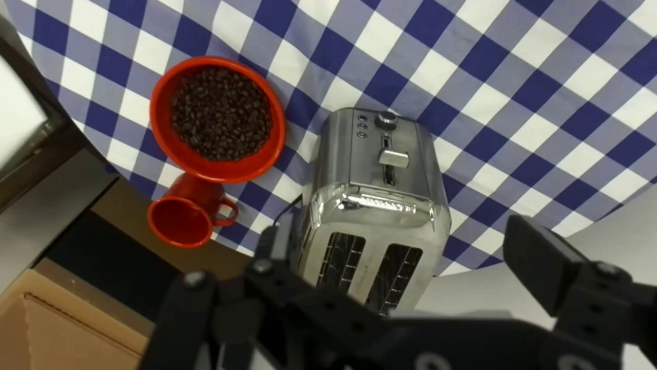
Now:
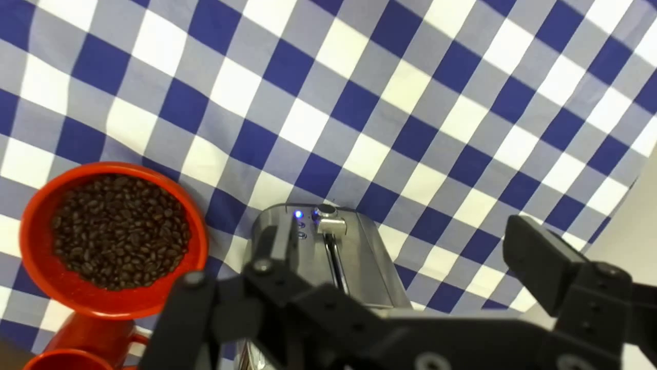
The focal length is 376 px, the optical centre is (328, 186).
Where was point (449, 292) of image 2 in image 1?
[494, 206]
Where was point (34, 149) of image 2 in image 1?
[157, 41]
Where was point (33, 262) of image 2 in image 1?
[158, 130]
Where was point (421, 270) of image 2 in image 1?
[469, 184]
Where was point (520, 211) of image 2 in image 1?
[581, 142]
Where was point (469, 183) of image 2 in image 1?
[532, 108]
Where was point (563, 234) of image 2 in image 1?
[623, 171]
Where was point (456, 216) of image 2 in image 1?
[512, 138]
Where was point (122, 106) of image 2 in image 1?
[226, 9]
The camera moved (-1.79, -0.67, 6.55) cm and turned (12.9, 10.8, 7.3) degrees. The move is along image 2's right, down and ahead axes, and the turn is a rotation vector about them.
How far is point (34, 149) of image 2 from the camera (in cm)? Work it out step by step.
Match in image 1: (157, 41)
Lens distortion: small
Corrected for the turn = (157, 41) rotated by (-12.9, -10.8, -7.3) degrees = (62, 149)
Shift in x = 62 − 34 = 28 px
Pixels from centre = 62 − 328 = -266 px
Depth = (focal length × move right − pixels from centre × move ahead) / shift = (376 × (-1.79) − (-266) × 6.55) / 28 = (-673.04 − (-1742.3)) / 28 = 1069.26 / 28 = 38.2 cm
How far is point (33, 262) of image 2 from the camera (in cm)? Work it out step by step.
Match in image 1: (158, 130)
Lens distortion: small
Corrected for the turn = (158, 130) rotated by (-12.9, -10.8, -7.3) degrees = (63, 243)
Shift in x = 63 − 33 = 30 px
Pixels from centre = 63 − 328 = -265 px
Depth = (focal length × move right − pixels from centre × move ahead) / shift = (376 × (-1.79) − (-265) × 6.55) / 30 = (-673.04 − (-1735.75)) / 30 = 1062.71 / 30 = 35.4 cm
